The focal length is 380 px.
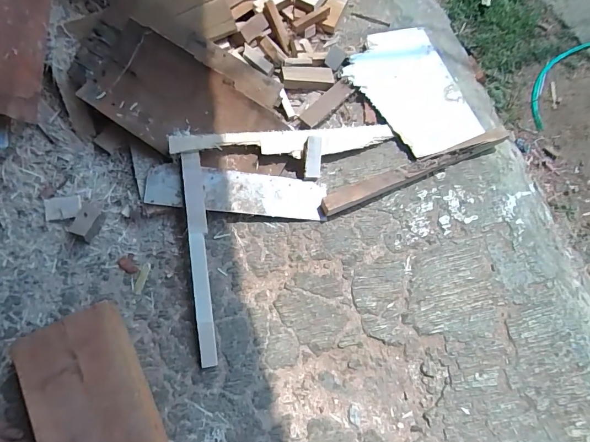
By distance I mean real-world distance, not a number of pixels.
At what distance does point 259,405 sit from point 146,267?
1.057 ft

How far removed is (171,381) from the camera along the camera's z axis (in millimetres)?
652

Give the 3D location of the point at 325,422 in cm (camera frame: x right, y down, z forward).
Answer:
(5.0, 33.8, 64.3)

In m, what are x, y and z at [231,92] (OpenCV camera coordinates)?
(-0.128, -0.260, 0.775)

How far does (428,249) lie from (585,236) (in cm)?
43.0

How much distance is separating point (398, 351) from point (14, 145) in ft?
2.732

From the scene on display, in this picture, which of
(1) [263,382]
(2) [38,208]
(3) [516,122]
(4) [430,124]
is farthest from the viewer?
(3) [516,122]

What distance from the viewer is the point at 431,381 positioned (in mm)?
674

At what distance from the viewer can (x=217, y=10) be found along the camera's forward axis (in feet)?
2.639

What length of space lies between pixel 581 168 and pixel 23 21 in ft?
4.136

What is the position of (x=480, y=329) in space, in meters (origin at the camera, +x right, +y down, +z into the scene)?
(0.338, 0.198, 0.698)

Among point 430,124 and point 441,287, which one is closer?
point 441,287

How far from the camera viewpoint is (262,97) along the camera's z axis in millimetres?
805

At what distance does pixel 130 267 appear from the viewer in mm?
717

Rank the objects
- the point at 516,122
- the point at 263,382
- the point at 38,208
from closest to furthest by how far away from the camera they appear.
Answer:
the point at 263,382
the point at 38,208
the point at 516,122

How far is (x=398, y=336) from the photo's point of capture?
694 mm

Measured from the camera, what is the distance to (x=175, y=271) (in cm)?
72.4

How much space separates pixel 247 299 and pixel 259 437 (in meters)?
0.229

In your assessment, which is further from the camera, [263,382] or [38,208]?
[38,208]

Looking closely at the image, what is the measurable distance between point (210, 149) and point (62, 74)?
318 mm

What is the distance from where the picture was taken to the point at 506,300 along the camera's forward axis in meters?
0.721

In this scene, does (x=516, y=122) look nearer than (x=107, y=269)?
No

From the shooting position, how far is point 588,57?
1081mm
